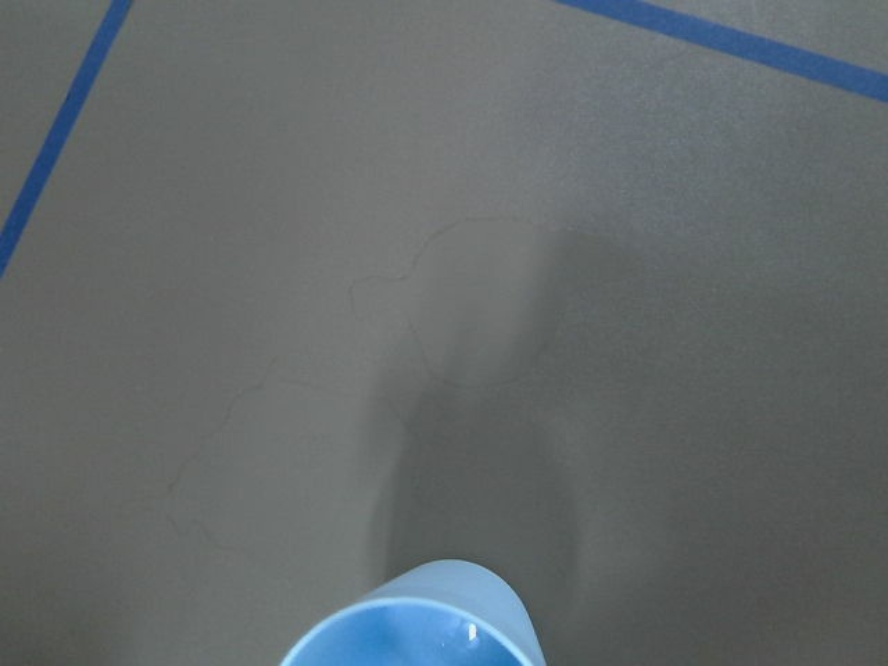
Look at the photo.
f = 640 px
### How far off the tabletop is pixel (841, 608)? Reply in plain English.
Its height is 0.0 cm.

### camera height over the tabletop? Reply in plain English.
It's 24.3 cm up.

